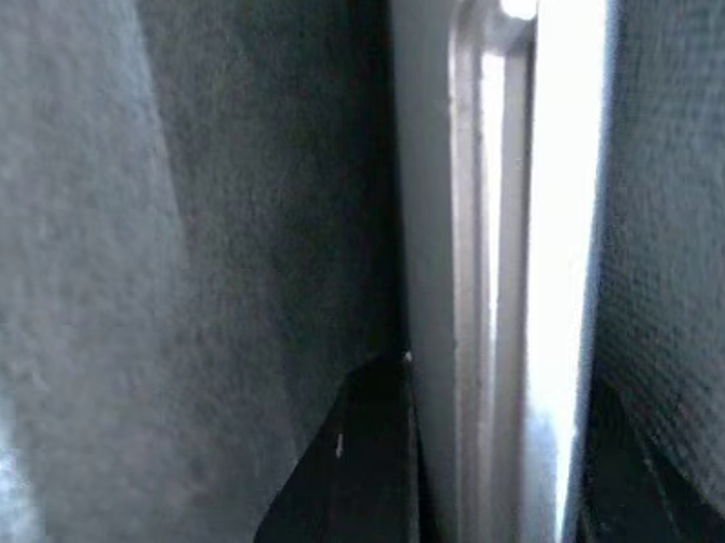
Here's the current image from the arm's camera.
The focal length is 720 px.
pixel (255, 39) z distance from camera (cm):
8
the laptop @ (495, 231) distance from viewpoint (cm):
6
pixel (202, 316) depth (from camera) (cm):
8
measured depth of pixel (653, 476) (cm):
7
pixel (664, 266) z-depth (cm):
7
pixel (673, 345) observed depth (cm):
7
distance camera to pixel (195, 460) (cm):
8
